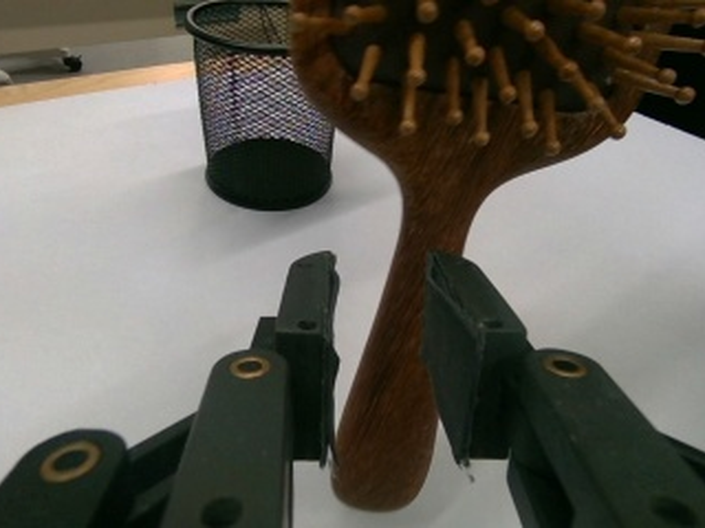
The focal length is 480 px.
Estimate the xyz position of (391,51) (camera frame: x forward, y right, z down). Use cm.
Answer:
(8.1, 0.6, -3.6)

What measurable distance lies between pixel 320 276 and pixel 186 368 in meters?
0.132

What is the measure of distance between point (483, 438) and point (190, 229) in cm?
22.7

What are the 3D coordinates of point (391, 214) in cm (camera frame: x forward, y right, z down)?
(30.2, 2.4, -3.1)

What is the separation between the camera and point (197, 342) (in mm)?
209

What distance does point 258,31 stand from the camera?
0.892 ft

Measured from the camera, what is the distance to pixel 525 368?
0.221ft

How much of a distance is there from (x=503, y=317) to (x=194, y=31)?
0.746 feet

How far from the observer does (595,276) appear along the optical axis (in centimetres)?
27.8

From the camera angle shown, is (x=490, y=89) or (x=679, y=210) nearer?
(x=490, y=89)

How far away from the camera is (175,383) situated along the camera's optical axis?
192 mm

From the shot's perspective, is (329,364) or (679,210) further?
(679,210)

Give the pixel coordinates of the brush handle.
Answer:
[404, 331]

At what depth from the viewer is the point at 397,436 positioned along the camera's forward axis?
13.7 centimetres

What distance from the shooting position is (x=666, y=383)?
223 mm

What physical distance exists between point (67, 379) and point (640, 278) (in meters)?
0.299

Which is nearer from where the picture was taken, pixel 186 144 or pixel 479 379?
pixel 479 379

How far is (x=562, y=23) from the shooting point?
0.277 ft
